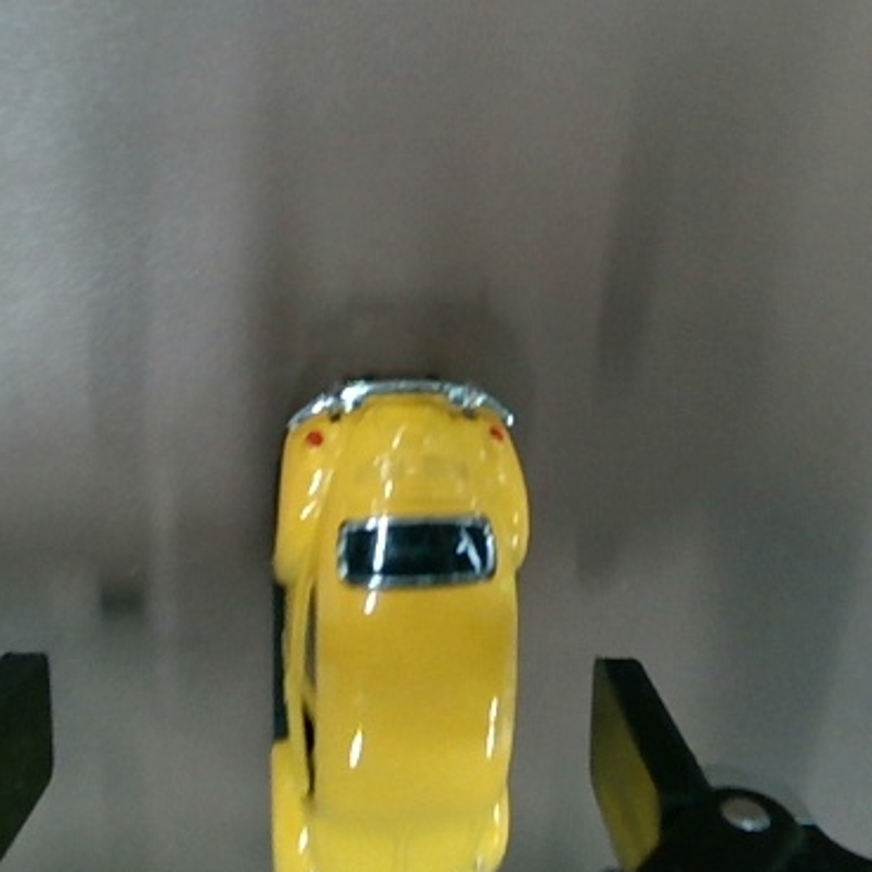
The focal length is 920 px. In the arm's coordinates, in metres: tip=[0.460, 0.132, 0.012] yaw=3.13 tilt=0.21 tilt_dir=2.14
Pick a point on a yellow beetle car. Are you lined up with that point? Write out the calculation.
Yellow beetle car: pixel (405, 497)
Spot straight below the gripper: (325, 675)
Gap right in the image ≈ 0.013 m
Gap up in the image ≈ 0.041 m
Image right, in the arm's axes = (cos(yaw), sin(yaw)) = (cos(3.13), sin(3.13)) = (-1.000, 0.012)
Image up, in the arm's axes = (-sin(yaw), cos(yaw)) = (-0.012, -1.000)
Move = gap right × image right + gap up × image up = 0.013 × (-1.000, 0.012) + 0.041 × (-0.012, -1.000) = (-0.013, -0.041) m
Goal = tip + move = (0.460, 0.132) + (-0.013, -0.041) = (0.447, 0.091) m
Length of the move = √((-0.013)² + (-0.041)²) = 0.043 m
Lined up (within 0.02 m)? 0.043 ≥ 0.02, so no
